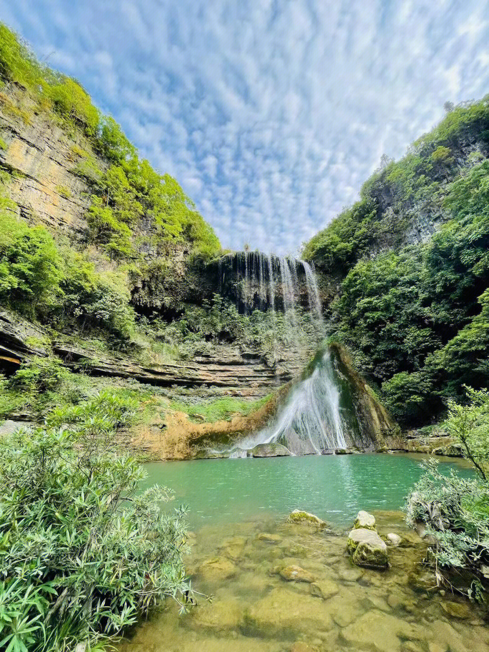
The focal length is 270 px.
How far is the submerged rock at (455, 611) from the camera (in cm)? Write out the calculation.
Endpoints: (442, 608), (471, 612)
Actual size ≈ 25.0 cm
Apparent size = √((471 - 442)² + (612 - 608)²) = 29 px
Distance = focal length × actual size / apparent size = 270 × 25.0 / 29 = 232.8 cm
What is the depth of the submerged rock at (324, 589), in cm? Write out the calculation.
Endpoints: (311, 589), (338, 589)
Actual size ≈ 28.7 cm
Apparent size = 338 - 311 = 27 px
Distance = focal length × actual size / apparent size = 270 × 28.7 / 27 = 287.0 cm
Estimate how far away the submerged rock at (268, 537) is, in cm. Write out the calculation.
Endpoints: (257, 536), (281, 539)
Actual size ≈ 36.5 cm
Apparent size = √((281 - 257)² + (539 - 536)²) = 24 px
Distance = focal length × actual size / apparent size = 270 × 36.5 / 24 = 410.6 cm
